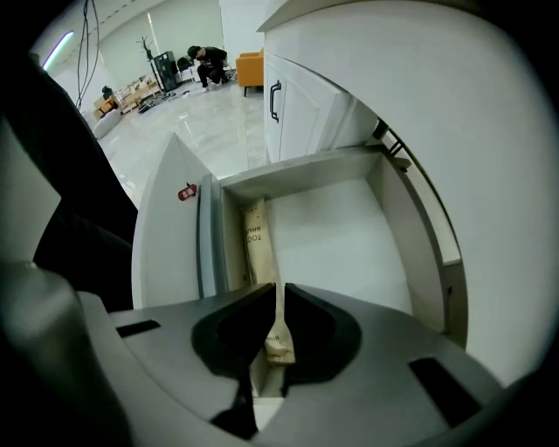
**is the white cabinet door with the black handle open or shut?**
it looks shut.

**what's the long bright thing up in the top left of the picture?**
it's a glowing tube-shaped light.

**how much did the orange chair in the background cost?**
i can't tell its price from the photo.

**How far off is the open drawer at (349,231) from whoever took this picture (centimeters)?**
16.2cm

